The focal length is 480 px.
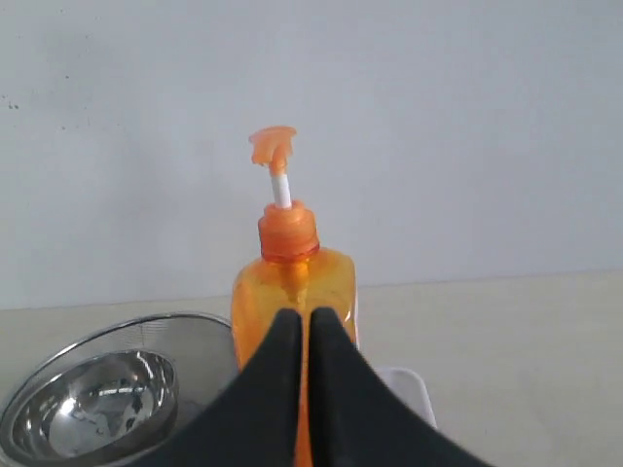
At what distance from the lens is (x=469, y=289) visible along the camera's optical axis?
0.685 metres

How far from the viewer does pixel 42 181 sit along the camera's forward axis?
72.1 centimetres

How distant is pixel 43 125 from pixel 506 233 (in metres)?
0.673

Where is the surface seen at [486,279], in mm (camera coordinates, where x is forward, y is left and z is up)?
(702, -257, -98)

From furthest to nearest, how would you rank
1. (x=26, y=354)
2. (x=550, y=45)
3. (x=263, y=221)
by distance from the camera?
(x=26, y=354)
(x=550, y=45)
(x=263, y=221)

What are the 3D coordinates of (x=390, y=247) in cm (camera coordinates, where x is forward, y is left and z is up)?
(69.7, -11.8, -5.1)

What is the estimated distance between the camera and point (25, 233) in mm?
755

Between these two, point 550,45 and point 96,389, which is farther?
point 550,45

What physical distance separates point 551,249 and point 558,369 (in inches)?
8.64

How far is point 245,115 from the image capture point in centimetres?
65.1

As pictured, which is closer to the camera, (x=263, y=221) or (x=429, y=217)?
(x=263, y=221)

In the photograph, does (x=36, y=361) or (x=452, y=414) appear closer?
(x=452, y=414)

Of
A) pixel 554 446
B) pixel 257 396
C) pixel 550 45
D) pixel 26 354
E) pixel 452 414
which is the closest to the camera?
pixel 257 396

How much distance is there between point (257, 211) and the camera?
700mm

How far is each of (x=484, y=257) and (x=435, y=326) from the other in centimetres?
14.6

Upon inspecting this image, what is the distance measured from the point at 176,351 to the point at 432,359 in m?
0.289

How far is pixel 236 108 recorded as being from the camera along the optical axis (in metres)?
0.650

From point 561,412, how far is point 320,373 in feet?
1.477

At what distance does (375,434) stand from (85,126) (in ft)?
2.346

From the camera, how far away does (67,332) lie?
0.707 metres

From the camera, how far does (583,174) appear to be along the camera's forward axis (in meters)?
0.630

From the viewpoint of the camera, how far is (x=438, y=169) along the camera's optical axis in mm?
649

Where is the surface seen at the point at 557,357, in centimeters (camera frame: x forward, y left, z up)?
(51.8, -26.5, -15.5)
